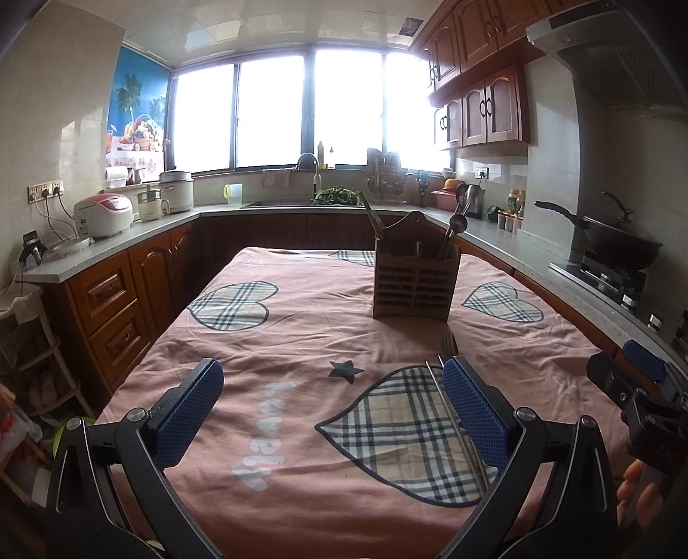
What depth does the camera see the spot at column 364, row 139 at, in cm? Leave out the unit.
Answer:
205.8
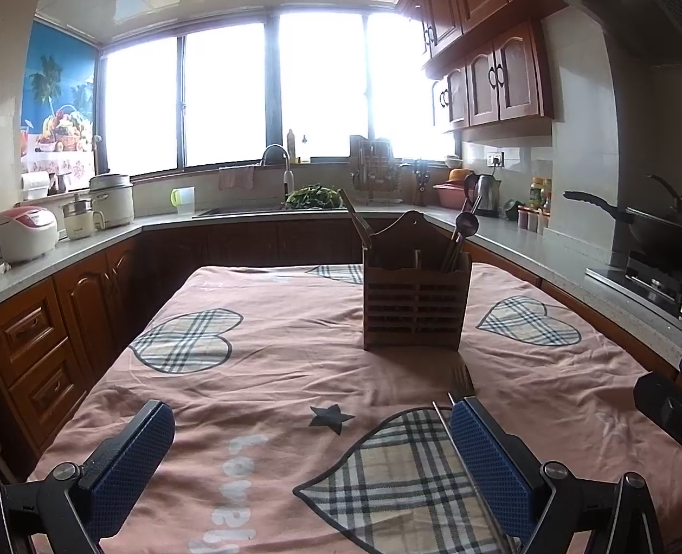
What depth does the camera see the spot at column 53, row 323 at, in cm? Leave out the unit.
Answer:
81.0
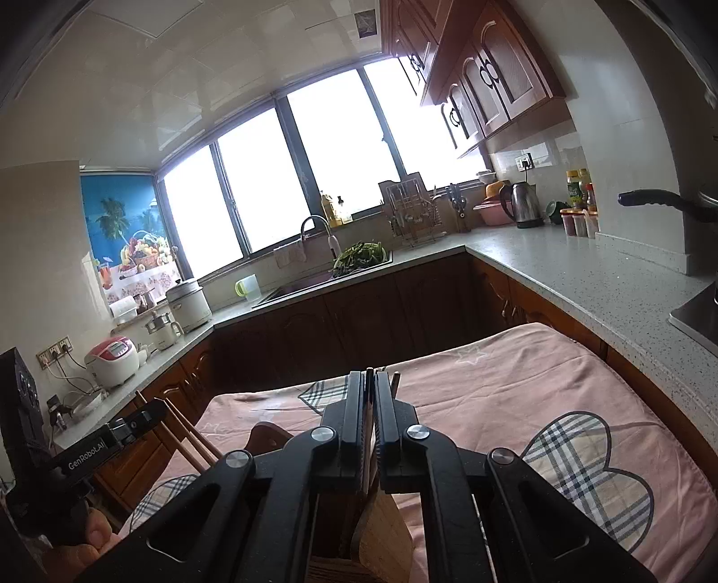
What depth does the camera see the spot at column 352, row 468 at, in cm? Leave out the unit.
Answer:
6.7
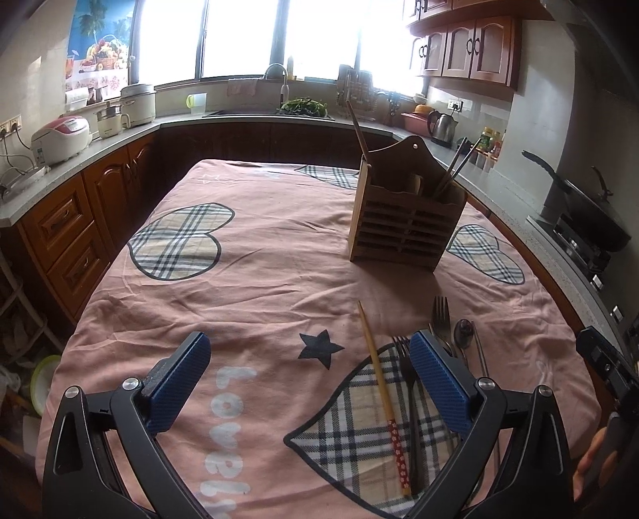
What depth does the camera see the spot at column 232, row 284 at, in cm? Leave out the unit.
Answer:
28.7
